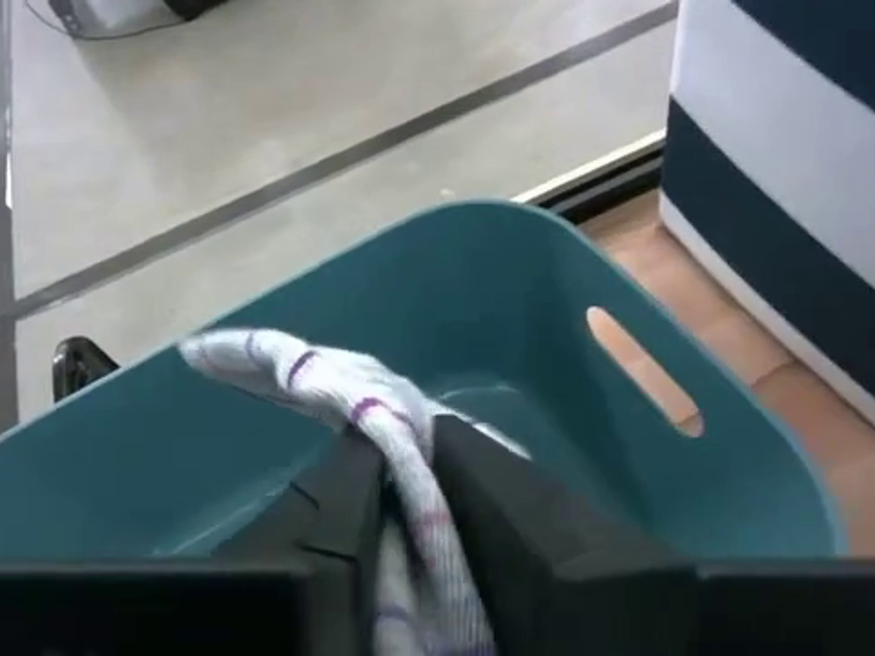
In a 1x2 grid whose cells are indexed by increasing x, which cell contains the tall navy bin at (804,166), column 0 or column 1?
Column 1.
If I poke the tall navy bin at (804,166) on its left side, will it slide toward the centre of the photo?
No.
